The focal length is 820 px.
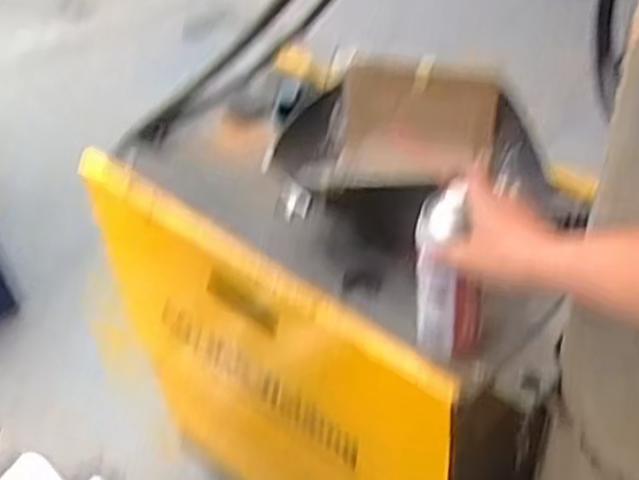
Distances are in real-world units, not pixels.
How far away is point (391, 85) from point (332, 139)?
0.107 metres

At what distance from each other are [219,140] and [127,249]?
0.192m

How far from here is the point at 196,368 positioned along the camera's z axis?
1.167 metres

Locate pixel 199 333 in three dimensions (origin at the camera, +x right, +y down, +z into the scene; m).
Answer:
(-0.157, 0.122, 1.085)

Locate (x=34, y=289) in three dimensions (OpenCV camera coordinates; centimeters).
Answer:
(-63.5, 11.0, 186.4)

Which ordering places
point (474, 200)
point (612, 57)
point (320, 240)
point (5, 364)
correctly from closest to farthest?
point (474, 200) < point (612, 57) < point (320, 240) < point (5, 364)

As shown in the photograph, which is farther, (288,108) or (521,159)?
(288,108)

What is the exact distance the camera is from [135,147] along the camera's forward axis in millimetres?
1094

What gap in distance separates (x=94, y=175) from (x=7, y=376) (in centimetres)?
94.5

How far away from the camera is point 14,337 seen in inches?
72.02

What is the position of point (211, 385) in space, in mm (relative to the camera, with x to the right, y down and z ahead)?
(-151, 204, 1168)

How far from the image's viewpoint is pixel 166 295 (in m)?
1.086

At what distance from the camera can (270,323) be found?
90.8cm

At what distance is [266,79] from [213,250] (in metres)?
0.267

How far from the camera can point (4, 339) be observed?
71.29 inches

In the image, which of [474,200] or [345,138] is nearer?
[474,200]

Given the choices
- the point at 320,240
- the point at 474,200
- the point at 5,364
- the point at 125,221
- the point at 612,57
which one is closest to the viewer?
the point at 474,200

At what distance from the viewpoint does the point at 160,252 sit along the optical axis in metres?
1.024

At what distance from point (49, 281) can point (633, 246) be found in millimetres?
1591

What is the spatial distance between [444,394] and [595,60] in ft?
1.225

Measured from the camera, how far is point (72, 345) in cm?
191.3

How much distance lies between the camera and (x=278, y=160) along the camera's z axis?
41.40 inches
